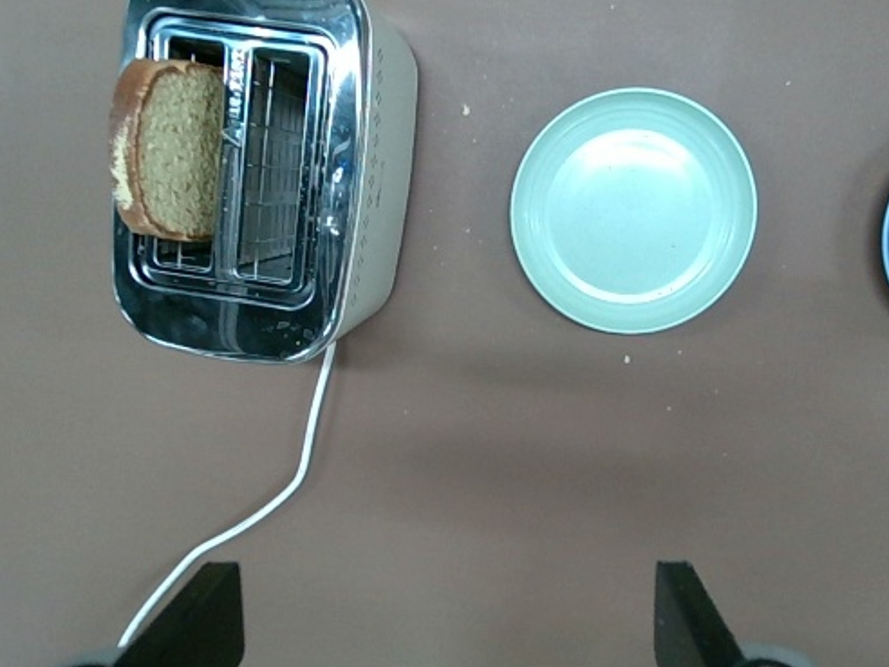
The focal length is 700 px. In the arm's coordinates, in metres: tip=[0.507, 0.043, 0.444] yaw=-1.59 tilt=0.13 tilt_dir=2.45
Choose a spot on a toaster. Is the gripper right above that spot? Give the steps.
Toaster: at (257, 141)
Spot straight below the gripper: (526, 282)
Error right in the image: about -0.159 m
Error up in the image: about 0.116 m
Image right, in the arm's axes = (cos(yaw), sin(yaw)) = (cos(-1.59), sin(-1.59)) = (-0.019, -1.000)
Image up, in the arm's axes = (-sin(yaw), cos(yaw)) = (1.000, -0.019)
Move = error right * image right + error up * image up = -0.159 * (-0.019, -1.000) + 0.116 * (1.000, -0.019) = (0.119, 0.157) m
Target = tip + move = (0.507, 0.043) + (0.119, 0.157) = (0.626, 0.200) m
Length of the move = sqrt(0.119^2 + 0.157^2) = 0.197 m
Lined up (within 0.02 m)? 0.197 >= 0.02, so no
